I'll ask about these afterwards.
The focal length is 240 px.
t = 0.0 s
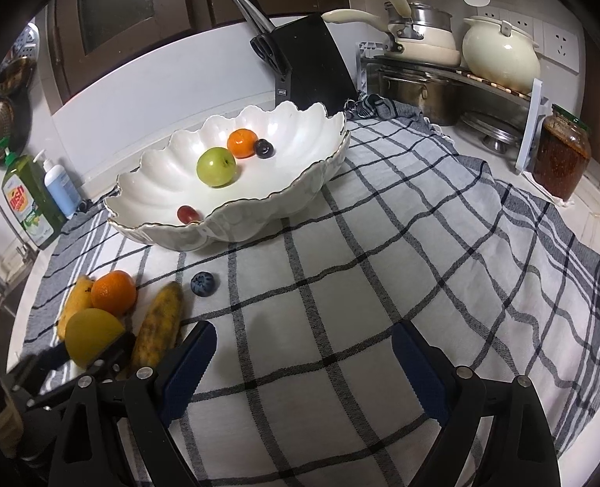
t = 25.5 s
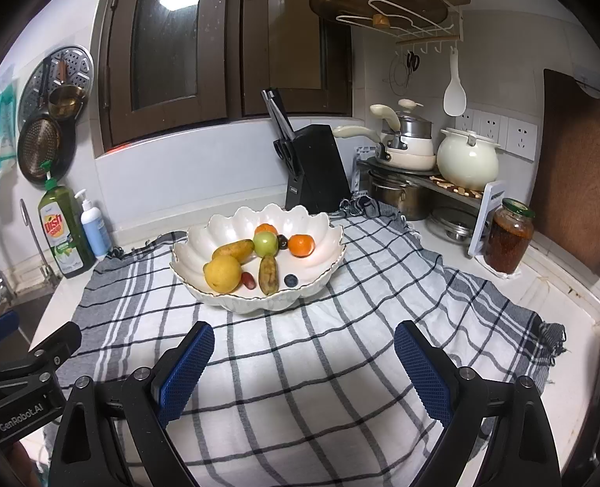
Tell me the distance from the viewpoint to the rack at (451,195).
It's roughly 42.6 centimetres from the lens.
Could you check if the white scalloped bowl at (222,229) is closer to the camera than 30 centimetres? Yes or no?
no
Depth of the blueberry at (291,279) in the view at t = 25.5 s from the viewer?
It's 36.7 centimetres away.
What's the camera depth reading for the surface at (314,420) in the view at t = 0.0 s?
Close to 11.0 centimetres.
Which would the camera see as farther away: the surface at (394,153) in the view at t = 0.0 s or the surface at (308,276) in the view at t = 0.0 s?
I think the surface at (394,153) in the view at t = 0.0 s.
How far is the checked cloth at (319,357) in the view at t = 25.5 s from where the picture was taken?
26.4 centimetres from the camera.
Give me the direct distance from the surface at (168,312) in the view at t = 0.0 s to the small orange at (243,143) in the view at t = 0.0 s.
Somewhere around 25.1 centimetres.
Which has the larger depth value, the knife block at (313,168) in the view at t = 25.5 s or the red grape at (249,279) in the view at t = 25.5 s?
The knife block is more distant.
